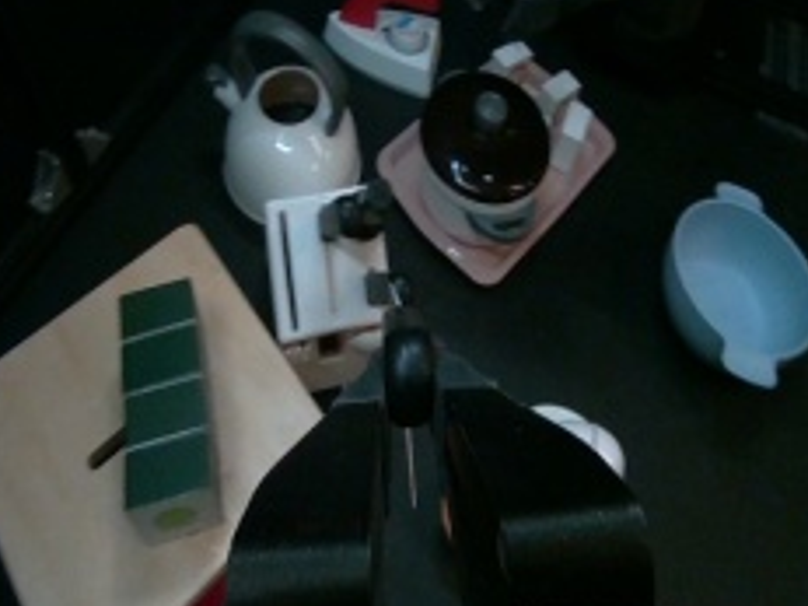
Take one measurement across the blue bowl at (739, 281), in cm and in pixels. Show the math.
Physical size ~ 12.9 cm
Edge pixels: (682, 339), (797, 241)
Size in pixels = sqrt((797 - 682)**2 + (339 - 241)**2) = 151 px
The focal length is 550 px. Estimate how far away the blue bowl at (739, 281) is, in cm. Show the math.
Depth = focal length * physical size / size in pixels = 550 * 12.9 / 151 = 47.0 cm
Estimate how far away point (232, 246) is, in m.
0.478
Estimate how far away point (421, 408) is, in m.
0.123
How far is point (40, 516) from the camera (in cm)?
26.2
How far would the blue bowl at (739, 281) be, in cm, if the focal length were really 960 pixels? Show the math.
Depth = focal length * physical size / size in pixels = 960 * 12.9 / 151 = 82.0 cm
